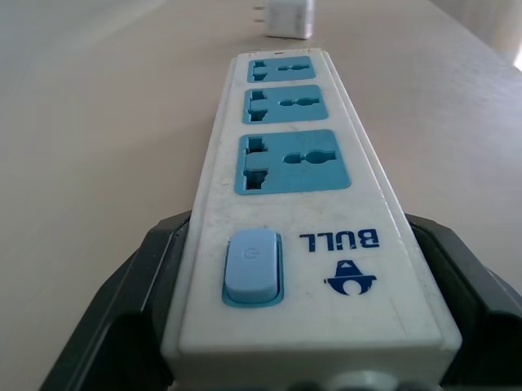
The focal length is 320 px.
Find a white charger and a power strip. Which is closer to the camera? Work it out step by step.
White charger: at (289, 16), depth: about 29.2 cm
Power strip: at (289, 155), depth: about 10.4 cm
Comparison: 10.4 < 29.2
Closer to the camera: power strip
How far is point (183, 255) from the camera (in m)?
0.077
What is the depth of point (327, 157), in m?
0.104
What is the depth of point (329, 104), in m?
0.128
